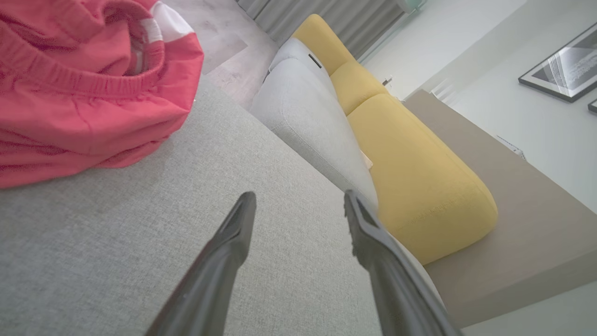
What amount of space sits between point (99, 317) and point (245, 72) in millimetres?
1788

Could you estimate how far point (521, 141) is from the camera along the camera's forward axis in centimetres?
125.6

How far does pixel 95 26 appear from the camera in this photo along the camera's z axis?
0.405 feet

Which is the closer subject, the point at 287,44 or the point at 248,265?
the point at 248,265

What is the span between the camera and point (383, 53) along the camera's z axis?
2.85 meters

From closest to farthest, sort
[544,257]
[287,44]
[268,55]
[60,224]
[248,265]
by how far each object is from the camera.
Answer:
1. [60,224]
2. [248,265]
3. [544,257]
4. [287,44]
5. [268,55]

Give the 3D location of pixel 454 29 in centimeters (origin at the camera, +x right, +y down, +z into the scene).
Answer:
(139.1, -132.7, 195.3)

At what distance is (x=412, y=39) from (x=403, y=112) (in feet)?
5.64

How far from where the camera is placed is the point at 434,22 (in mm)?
2324

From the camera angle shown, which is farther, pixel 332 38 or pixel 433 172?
pixel 332 38

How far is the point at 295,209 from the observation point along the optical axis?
1.076ft

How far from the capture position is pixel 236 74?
4.972 feet

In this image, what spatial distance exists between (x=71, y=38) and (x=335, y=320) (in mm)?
331

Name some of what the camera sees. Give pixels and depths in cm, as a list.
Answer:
- garment (83,88): 13.9 cm

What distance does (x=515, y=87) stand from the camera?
58.43 inches

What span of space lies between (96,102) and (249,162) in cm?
18.6

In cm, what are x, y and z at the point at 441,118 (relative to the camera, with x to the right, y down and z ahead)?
(93.2, -39.0, 146.0)

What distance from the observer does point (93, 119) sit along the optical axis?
5.27 inches
